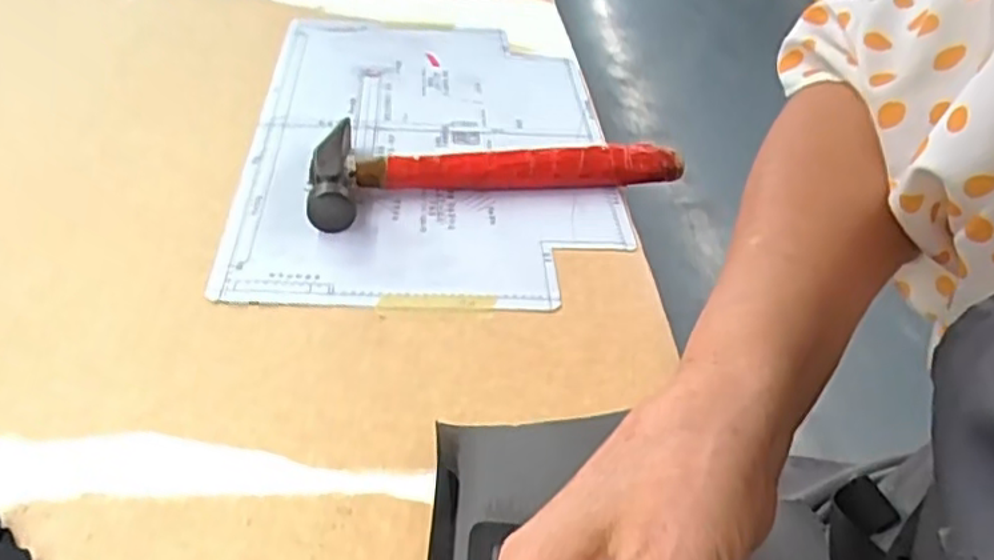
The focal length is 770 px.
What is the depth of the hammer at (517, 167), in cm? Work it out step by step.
Edge pixels: (306, 214), (681, 157)
Physical size parallel to the image plane ≈ 25.4 cm
Size in the image = sqrt((681 - 306)^2 + (214 - 157)^2) = 379 px
Distance from the camera = focal length * physical size / size in the image = 770 * 25.4 / 379 = 51.6 cm
